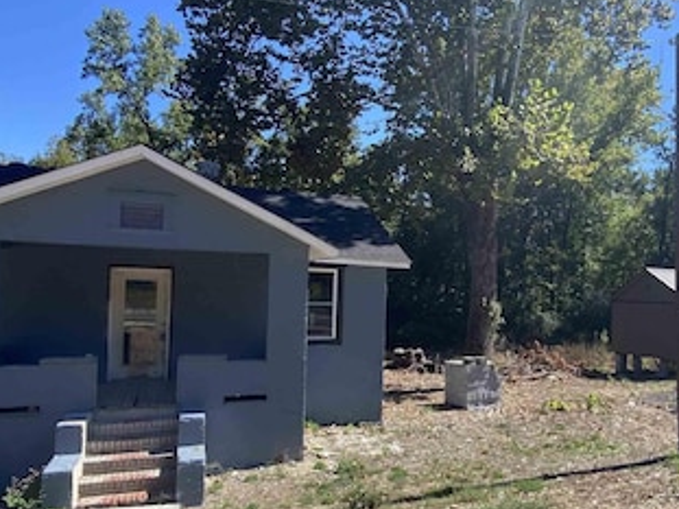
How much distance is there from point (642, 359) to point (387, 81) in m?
12.2

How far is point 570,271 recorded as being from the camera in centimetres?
3193

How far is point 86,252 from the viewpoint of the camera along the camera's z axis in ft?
39.0

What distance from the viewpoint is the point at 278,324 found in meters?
10.3

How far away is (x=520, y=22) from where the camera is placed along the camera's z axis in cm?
1959

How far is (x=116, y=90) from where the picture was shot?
32.4 metres

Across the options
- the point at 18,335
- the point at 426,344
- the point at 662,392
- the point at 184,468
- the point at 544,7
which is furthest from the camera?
the point at 426,344

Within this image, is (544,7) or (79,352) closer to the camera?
(79,352)

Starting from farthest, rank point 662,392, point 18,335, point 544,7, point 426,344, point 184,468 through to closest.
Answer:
point 426,344, point 544,7, point 662,392, point 18,335, point 184,468

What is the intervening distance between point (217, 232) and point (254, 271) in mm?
2439

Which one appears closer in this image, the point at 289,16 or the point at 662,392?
the point at 662,392

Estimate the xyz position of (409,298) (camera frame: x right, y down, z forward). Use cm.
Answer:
(278, 171, 2895)

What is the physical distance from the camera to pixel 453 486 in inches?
328

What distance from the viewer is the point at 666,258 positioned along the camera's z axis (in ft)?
114

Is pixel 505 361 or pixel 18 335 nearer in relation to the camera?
pixel 18 335

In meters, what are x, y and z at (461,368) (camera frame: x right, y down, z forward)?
(2.51, 2.32, 15.00)

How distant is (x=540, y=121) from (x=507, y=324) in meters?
11.9

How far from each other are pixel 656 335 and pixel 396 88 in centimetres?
1071

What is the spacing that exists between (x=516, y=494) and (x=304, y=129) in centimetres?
1616

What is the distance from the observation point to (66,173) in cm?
940

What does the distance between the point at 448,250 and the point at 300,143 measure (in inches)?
374

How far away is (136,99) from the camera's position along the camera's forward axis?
107 ft

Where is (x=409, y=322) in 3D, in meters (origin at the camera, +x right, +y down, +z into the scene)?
(2.76, 2.63, 28.78)
